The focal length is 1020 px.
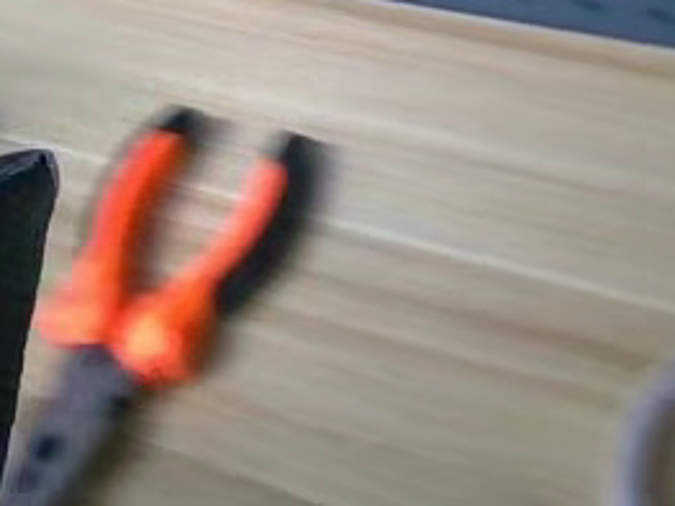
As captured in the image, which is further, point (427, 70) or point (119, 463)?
point (427, 70)

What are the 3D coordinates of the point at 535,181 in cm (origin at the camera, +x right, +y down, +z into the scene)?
(6.0, -2.2, 30.9)

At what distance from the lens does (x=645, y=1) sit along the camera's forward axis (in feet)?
1.047

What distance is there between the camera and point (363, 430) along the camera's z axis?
0.268 meters

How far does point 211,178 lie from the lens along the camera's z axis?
12.73 inches

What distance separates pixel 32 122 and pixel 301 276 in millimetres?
124

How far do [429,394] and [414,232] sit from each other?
53mm

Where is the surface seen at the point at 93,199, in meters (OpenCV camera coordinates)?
(-0.079, -0.018, 0.325)

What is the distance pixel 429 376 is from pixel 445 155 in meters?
0.078

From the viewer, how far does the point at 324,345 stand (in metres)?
0.283

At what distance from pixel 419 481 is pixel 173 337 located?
0.072 meters

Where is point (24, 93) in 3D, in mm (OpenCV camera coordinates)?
(-115, -58, 360)

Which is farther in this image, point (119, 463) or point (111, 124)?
point (111, 124)

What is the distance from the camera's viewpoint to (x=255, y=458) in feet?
0.873

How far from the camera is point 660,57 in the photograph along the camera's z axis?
0.332 metres

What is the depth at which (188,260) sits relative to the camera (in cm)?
30.4

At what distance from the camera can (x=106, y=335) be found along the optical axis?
26.9 cm

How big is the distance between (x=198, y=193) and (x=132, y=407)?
0.075 meters

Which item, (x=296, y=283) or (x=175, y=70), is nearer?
(x=296, y=283)

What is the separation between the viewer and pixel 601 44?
0.338m
